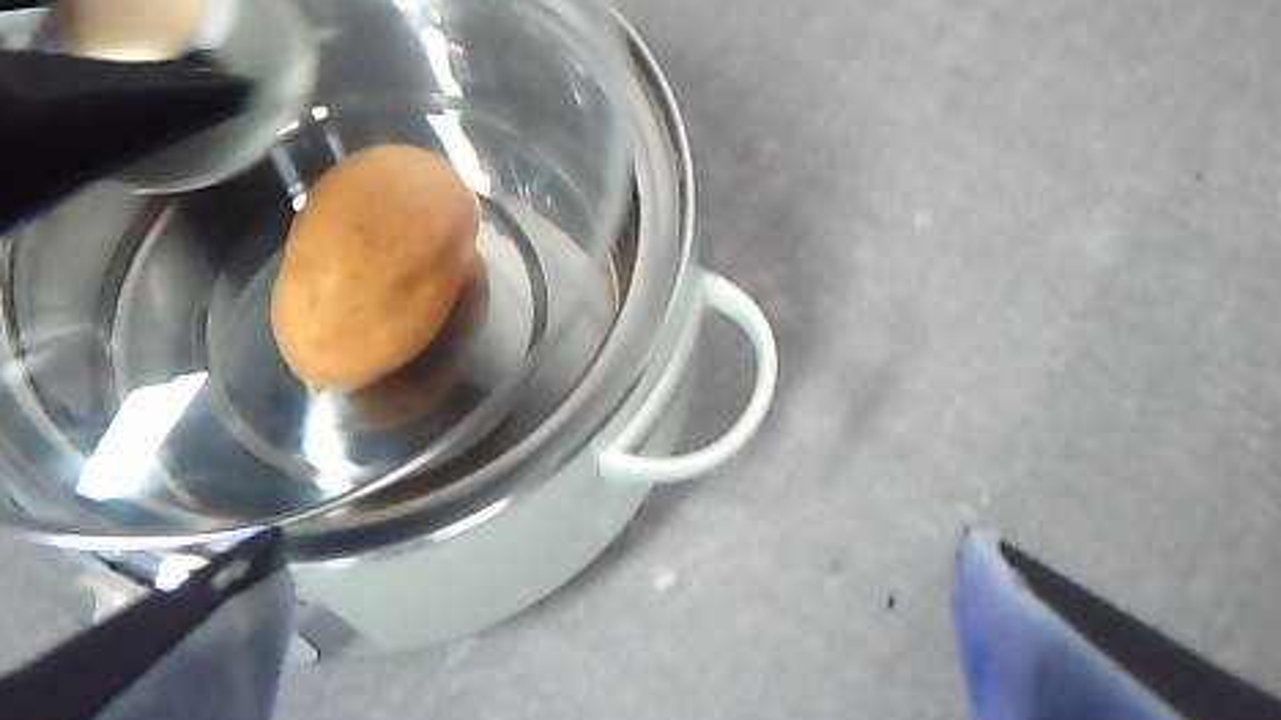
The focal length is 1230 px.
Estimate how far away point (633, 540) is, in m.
0.482
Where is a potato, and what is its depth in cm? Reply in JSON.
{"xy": [381, 234], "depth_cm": 41.4}
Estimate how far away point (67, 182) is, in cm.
30.4
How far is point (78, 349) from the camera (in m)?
0.427
